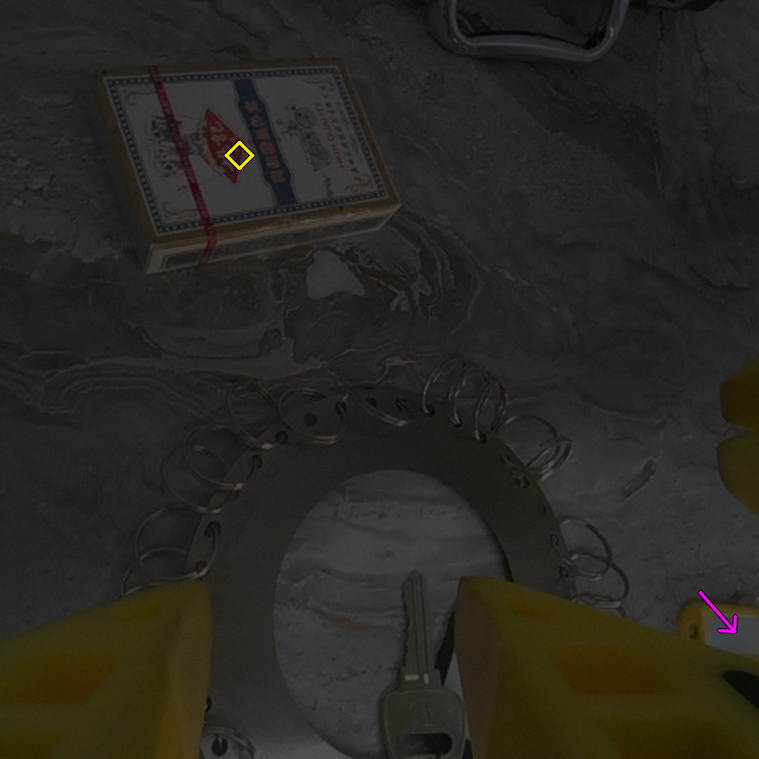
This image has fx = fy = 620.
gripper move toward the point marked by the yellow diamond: 2.9 cm left, 5.2 cm up and 13.4 cm forward
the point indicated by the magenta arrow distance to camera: 24.0 cm
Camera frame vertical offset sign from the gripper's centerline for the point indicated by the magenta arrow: down
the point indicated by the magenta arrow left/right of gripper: right
